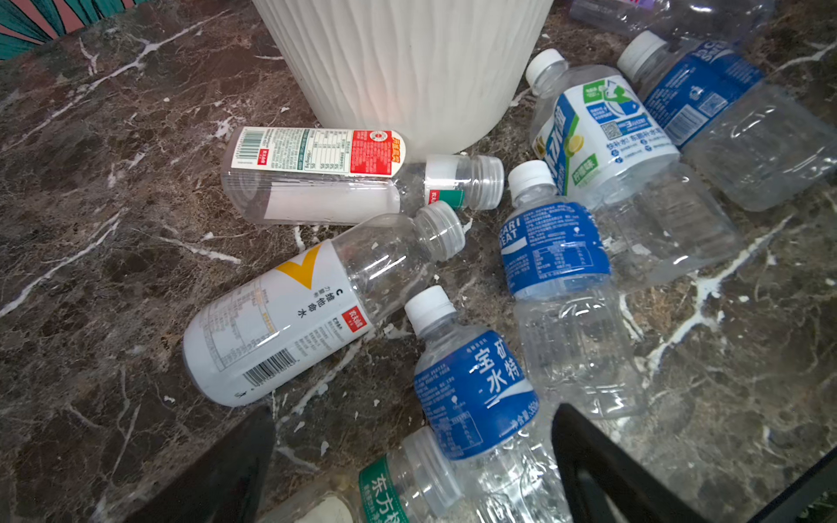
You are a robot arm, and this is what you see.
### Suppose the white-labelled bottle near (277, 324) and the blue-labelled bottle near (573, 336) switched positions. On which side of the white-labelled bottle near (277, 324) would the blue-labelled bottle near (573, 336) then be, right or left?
left

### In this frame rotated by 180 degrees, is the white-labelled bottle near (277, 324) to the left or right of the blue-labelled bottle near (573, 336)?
right

